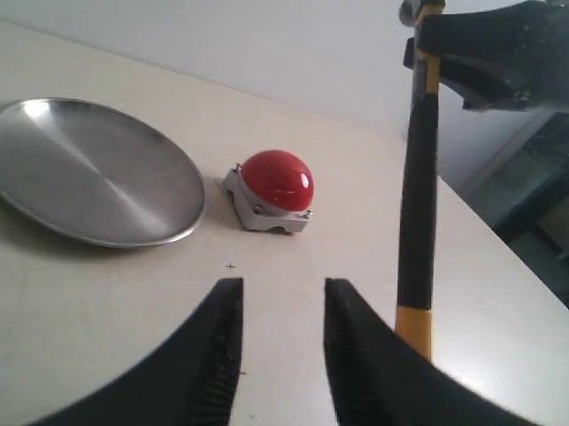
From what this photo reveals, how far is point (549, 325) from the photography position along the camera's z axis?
0.73 m

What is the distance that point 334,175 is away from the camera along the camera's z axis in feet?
2.34

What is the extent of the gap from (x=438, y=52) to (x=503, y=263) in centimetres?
73.8

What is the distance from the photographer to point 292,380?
36.0cm

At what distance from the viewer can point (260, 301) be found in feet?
1.33

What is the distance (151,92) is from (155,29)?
10.1 cm

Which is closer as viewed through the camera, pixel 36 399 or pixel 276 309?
pixel 36 399

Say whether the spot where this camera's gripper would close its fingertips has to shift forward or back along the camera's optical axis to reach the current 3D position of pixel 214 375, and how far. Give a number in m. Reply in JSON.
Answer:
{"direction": "back", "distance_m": 0.041}

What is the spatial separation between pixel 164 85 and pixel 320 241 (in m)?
0.32

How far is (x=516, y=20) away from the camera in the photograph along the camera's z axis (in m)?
0.20

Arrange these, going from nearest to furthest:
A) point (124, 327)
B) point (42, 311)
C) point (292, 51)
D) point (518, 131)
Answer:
point (42, 311) → point (124, 327) → point (292, 51) → point (518, 131)

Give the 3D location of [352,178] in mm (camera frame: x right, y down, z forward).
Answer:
(119, -25, 743)

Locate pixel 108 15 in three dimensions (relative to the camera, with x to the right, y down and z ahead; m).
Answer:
(-0.229, -0.234, 0.579)

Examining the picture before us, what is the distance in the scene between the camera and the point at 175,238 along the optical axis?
1.256ft

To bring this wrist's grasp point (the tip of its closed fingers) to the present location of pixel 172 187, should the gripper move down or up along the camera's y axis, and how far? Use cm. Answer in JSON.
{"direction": "up", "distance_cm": 3.8}

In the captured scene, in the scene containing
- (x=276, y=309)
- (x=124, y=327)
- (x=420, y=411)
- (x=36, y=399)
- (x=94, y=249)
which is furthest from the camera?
(x=276, y=309)

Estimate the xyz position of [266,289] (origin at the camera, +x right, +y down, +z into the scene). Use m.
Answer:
(-0.016, 0.093, 0.421)

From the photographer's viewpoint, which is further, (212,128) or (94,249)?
(212,128)

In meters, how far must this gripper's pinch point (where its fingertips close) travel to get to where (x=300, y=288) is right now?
0.34

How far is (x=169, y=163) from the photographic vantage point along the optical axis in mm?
475

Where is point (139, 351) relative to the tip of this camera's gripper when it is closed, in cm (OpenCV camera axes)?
(-10.1, 7.8, 18.6)

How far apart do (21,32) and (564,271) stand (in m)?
3.53

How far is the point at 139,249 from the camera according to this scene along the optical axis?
373 mm

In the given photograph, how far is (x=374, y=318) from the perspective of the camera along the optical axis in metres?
0.09

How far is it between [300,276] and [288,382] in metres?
0.13

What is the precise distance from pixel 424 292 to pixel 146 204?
310mm
